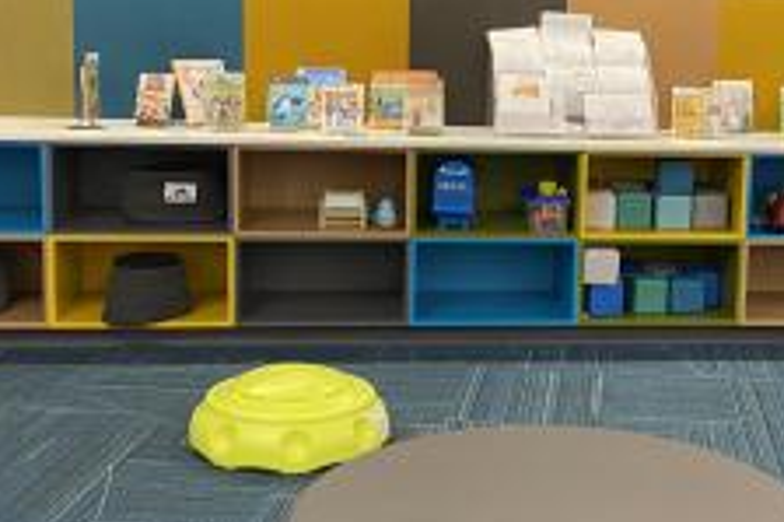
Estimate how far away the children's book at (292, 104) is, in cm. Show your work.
Opposite edges: (291, 77), (291, 131)
Actual span ~ 21.7 cm
Span in pixels = 131 - 77 = 54 px
Focal length ~ 1320 px
Distance = focal length * actual span / span in pixels = 1320 * 21.7 / 54 = 530.4 cm
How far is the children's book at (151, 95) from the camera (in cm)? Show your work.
Opposite edges: (153, 72), (153, 126)
Actual span ~ 21.8 cm
Span in pixels = 126 - 72 = 54 px
Distance = focal length * actual span / span in pixels = 1320 * 21.8 / 54 = 532.9 cm
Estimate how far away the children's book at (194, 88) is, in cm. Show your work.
Opposite edges: (197, 58), (197, 126)
Actual span ~ 27.4 cm
Span in pixels = 126 - 58 = 68 px
Distance = focal length * actual span / span in pixels = 1320 * 27.4 / 68 = 531.9 cm
